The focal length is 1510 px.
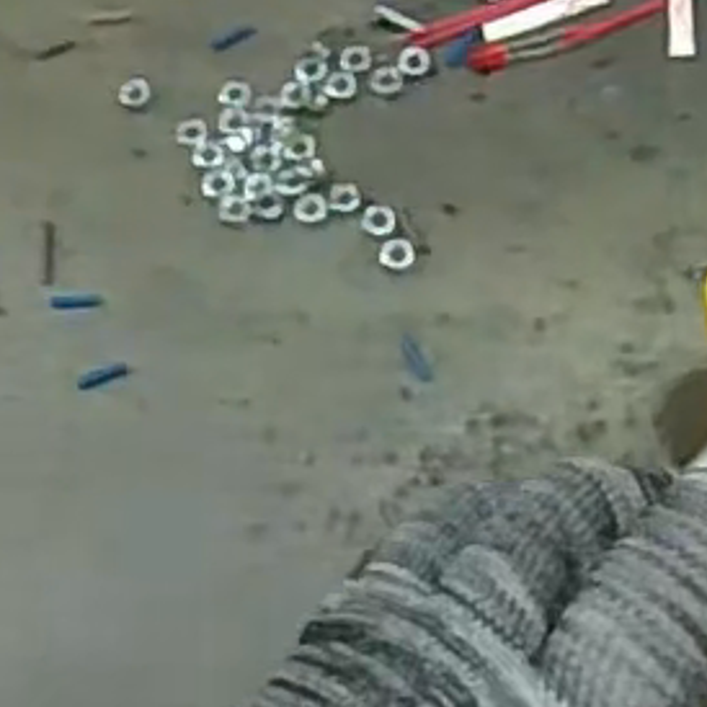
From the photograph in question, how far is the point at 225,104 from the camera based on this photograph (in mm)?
342

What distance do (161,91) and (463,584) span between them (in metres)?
0.16

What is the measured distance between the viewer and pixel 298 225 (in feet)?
1.08

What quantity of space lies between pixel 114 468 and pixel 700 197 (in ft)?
0.45

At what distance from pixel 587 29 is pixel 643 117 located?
2.5 cm

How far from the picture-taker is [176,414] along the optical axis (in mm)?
321

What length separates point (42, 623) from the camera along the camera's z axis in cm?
31.2

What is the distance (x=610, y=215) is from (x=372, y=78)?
63mm

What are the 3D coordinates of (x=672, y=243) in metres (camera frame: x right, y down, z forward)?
(0.069, -0.023, 0.321)

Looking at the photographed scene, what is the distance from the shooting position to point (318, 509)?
0.31 m

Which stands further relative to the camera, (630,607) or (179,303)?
(179,303)

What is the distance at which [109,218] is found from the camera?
0.34 meters

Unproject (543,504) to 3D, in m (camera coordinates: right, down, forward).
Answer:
(0.029, 0.023, 0.235)

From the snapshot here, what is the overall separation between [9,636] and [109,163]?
104 millimetres

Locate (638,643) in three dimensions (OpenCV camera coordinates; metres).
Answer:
(0.038, 0.039, 0.206)

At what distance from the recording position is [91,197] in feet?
1.12

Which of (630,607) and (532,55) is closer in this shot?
(630,607)

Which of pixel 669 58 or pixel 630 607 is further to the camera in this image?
pixel 669 58

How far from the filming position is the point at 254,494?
1.028ft

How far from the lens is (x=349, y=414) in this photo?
317mm

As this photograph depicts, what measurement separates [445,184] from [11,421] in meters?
0.10
